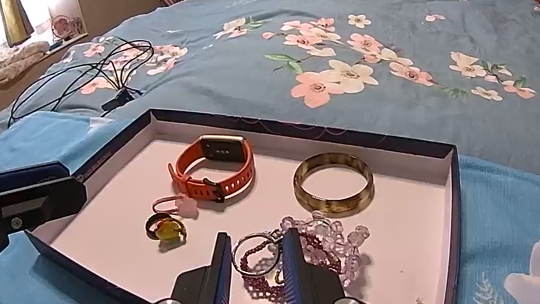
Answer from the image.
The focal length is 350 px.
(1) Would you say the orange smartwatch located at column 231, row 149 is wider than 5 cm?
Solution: Yes
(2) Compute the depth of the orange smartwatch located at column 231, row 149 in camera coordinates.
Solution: Around 30.2 cm
